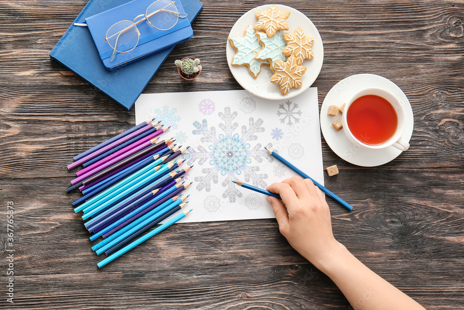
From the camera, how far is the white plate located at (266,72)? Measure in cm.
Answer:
~56 cm
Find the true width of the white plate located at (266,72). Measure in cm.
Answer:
~16 cm
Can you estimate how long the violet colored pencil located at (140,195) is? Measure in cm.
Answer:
~18 cm
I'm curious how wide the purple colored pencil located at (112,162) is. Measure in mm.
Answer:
~8 mm
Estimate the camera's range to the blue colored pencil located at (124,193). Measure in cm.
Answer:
~54 cm
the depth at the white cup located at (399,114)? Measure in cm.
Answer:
~53 cm
